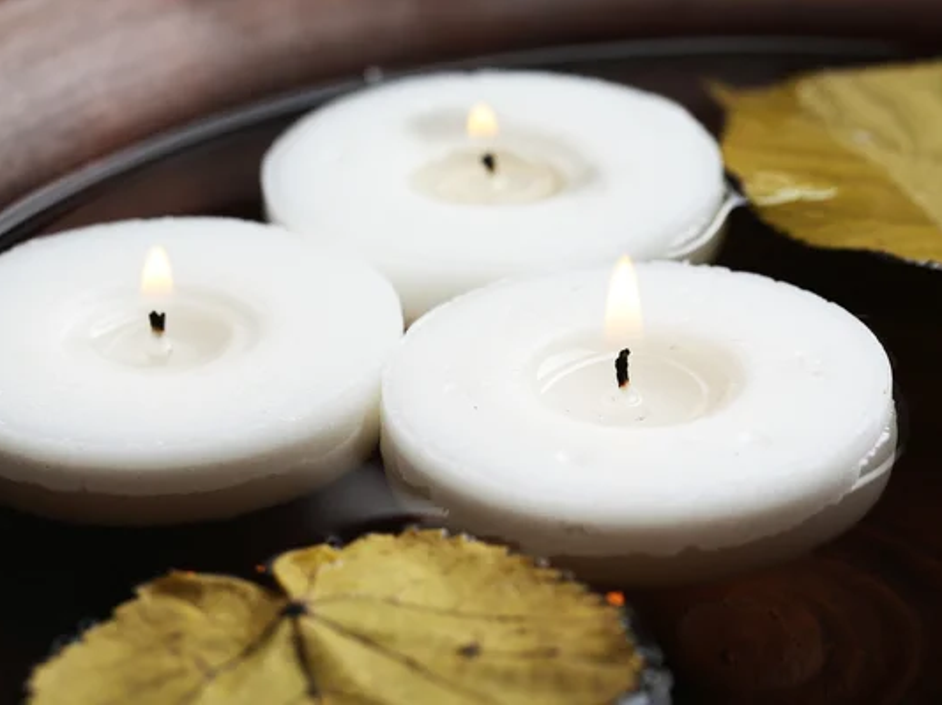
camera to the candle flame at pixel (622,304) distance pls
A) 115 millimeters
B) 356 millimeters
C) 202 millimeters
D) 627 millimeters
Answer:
C
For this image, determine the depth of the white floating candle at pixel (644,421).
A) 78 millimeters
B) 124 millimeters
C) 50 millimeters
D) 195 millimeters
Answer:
D
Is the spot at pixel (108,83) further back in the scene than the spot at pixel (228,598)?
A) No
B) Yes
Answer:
B
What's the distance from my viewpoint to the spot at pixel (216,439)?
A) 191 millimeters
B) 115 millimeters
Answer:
A
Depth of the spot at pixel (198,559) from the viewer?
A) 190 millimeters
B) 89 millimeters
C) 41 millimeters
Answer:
A
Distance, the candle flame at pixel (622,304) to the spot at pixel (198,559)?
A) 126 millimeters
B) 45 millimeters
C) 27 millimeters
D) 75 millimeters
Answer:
B
